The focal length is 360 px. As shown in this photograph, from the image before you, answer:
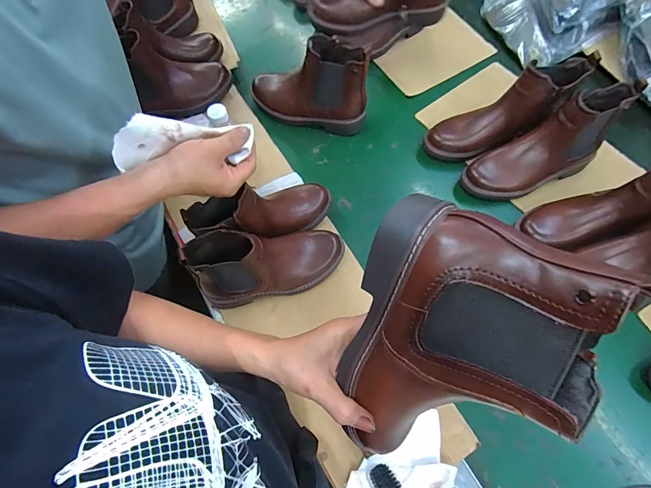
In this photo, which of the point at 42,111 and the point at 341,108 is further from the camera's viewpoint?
the point at 341,108

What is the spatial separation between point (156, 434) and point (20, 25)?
1.278ft

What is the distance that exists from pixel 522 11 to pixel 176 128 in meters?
0.825

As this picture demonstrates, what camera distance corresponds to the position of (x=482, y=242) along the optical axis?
24.8cm

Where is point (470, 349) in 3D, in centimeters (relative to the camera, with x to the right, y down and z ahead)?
(10.0, 7.4, 25.0)

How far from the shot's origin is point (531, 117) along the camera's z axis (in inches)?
26.89

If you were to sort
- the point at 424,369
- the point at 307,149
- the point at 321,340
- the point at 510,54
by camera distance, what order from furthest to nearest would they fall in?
the point at 510,54 > the point at 307,149 > the point at 321,340 > the point at 424,369

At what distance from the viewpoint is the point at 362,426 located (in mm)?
297

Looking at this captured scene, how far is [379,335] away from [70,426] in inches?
8.20

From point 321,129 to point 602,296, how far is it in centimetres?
64.6

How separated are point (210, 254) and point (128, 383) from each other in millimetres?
319

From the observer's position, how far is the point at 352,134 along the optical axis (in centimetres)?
77.7

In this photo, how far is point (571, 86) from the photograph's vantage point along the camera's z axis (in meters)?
0.645

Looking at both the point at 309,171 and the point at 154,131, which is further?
the point at 309,171

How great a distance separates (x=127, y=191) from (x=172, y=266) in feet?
1.096

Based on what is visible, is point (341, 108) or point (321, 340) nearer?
point (321, 340)

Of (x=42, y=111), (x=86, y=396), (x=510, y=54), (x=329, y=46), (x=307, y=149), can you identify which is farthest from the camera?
(x=510, y=54)

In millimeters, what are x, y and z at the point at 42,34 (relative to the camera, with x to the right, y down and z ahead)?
(-287, -210, 366)

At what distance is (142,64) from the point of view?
648 mm

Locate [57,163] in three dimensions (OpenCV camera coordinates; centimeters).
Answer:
(-31.3, -9.3, 41.0)

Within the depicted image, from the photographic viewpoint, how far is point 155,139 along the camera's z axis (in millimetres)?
417

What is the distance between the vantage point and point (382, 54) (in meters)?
0.872

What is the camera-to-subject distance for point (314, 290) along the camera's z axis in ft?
1.988
